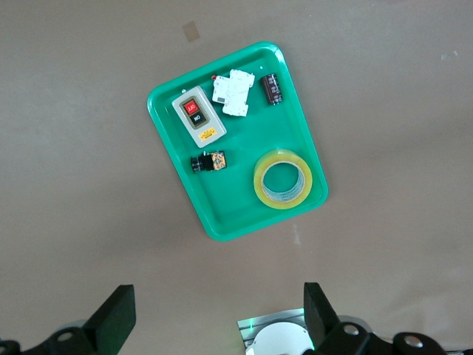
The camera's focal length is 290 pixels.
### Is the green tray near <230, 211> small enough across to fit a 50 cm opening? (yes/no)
yes

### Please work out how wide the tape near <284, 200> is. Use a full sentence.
From the image, the width of the tape near <284, 200> is estimated at 11 cm.

